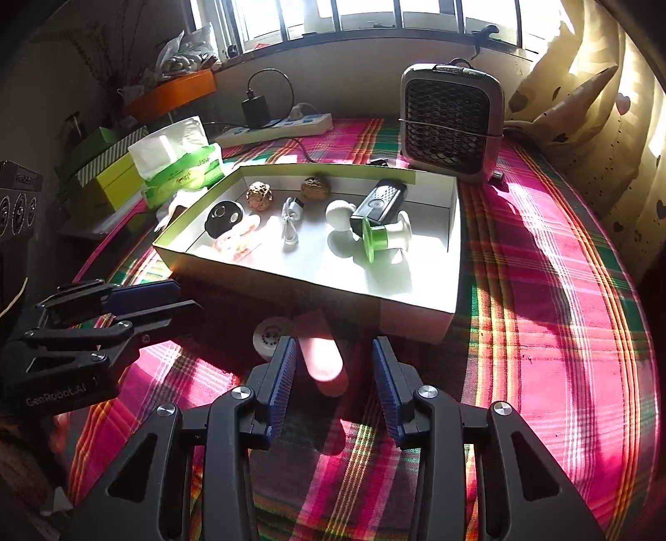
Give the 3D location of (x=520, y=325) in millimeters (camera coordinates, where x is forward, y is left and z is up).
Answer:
(135, -126, -31)

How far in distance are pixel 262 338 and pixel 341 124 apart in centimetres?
47.4

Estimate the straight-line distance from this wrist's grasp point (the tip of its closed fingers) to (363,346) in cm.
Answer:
2.6

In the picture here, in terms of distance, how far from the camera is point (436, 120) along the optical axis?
0.213m

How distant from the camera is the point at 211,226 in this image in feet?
0.754

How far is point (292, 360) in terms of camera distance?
4.21 inches

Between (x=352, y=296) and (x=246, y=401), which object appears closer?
(x=246, y=401)

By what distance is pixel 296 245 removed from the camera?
0.210m

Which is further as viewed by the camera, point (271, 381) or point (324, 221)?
point (324, 221)

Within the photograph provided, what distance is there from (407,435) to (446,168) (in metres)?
0.265

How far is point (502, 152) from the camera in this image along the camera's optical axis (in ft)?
1.049

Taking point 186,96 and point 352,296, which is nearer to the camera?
point 352,296

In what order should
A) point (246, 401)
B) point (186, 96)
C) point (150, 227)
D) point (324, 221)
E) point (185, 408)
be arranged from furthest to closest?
point (186, 96), point (150, 227), point (324, 221), point (185, 408), point (246, 401)

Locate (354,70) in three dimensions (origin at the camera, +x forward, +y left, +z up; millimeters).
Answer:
(433, -52, 467)

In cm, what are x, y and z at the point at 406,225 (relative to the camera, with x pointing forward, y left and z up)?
(16.2, -5.0, 3.6)

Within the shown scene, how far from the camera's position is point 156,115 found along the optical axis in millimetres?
427

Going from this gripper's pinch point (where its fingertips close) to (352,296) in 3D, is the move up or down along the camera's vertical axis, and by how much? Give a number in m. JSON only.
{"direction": "up", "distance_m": 0.028}

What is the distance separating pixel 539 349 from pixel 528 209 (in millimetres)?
173

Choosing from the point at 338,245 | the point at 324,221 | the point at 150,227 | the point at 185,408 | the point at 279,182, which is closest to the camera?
the point at 185,408

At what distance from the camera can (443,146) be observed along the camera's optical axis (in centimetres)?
22.8

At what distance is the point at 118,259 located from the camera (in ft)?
0.851

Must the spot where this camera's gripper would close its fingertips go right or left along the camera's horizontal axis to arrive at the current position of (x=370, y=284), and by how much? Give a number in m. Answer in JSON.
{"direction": "right", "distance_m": 0.026}

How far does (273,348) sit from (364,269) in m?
0.086

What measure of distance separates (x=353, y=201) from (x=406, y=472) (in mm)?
226

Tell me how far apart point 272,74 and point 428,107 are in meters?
0.491

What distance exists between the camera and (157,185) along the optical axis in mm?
301

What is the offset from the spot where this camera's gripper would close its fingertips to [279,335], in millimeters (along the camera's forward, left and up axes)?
(9, 30, 5)
